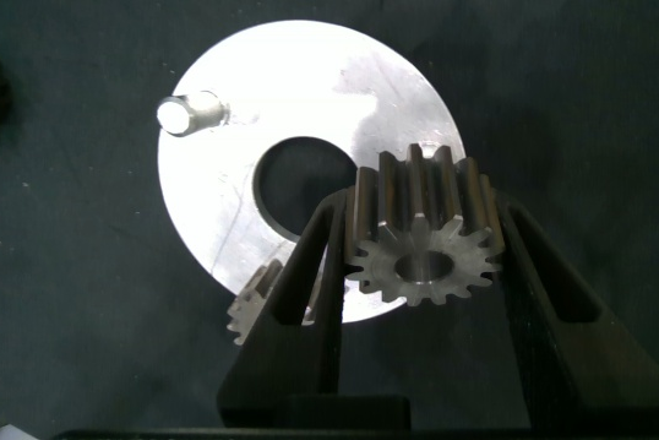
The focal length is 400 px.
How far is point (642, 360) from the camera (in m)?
0.068
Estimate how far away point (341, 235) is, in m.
0.101
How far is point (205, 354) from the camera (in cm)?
22.8
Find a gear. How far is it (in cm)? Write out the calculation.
Location: (425, 244)
Edges: (347, 225), (499, 225)
Span in the image = 499 - 347 = 152 px
True span: about 3.7 cm
Distance = focal length * true span / span in the image = 400 * 3.7 / 152 = 9.7 cm
